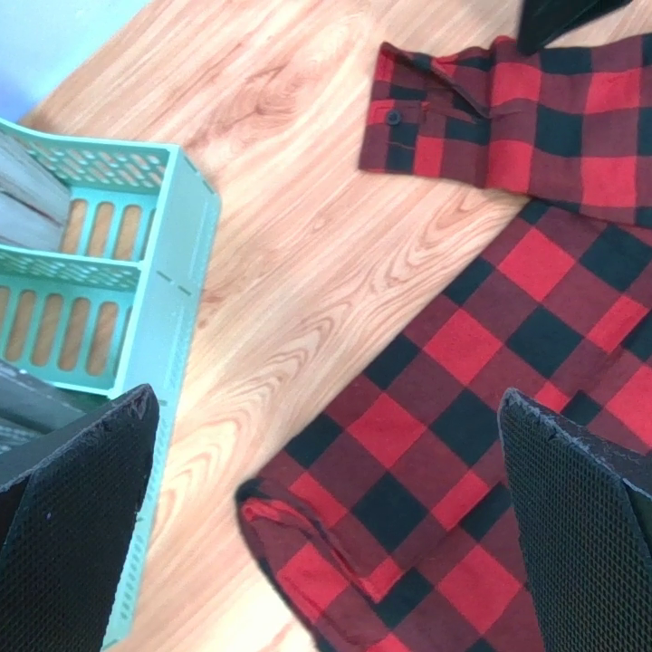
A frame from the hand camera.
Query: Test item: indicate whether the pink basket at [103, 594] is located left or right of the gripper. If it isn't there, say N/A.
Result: N/A
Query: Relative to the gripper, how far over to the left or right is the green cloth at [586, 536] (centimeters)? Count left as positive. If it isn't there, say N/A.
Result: N/A
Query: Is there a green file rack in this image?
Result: yes
